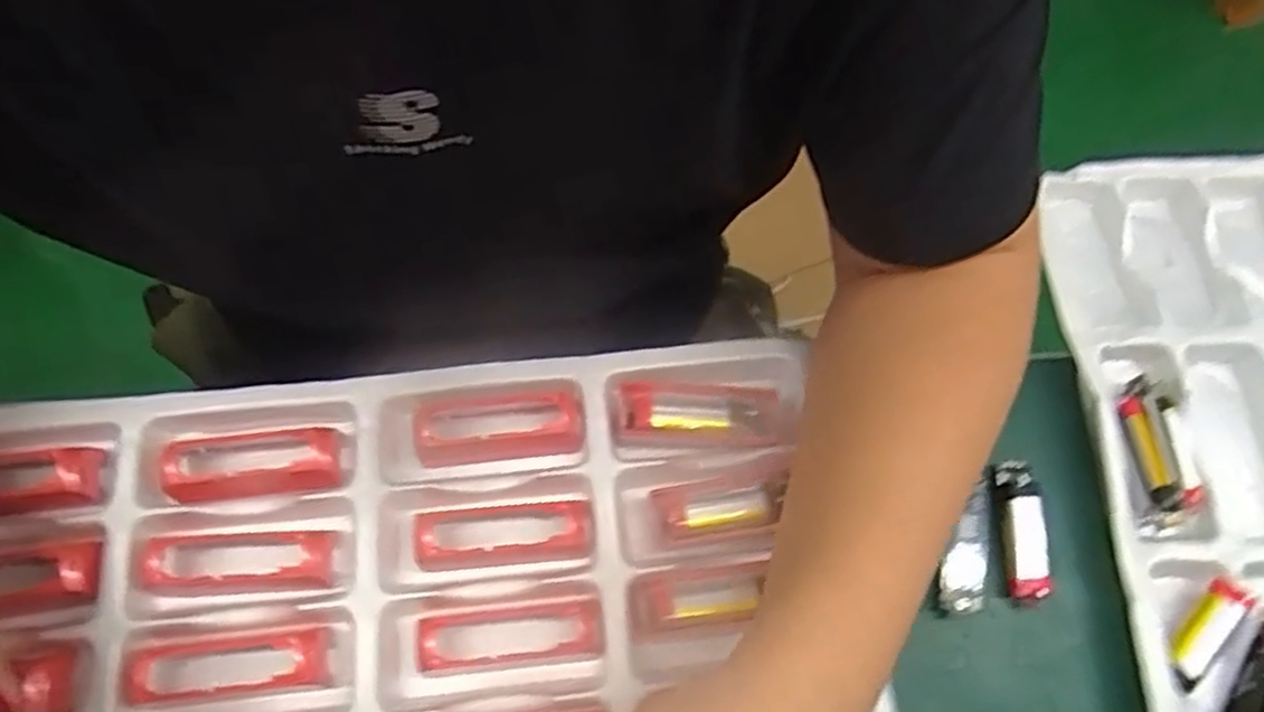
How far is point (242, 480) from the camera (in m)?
0.368
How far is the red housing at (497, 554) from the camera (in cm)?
37.4
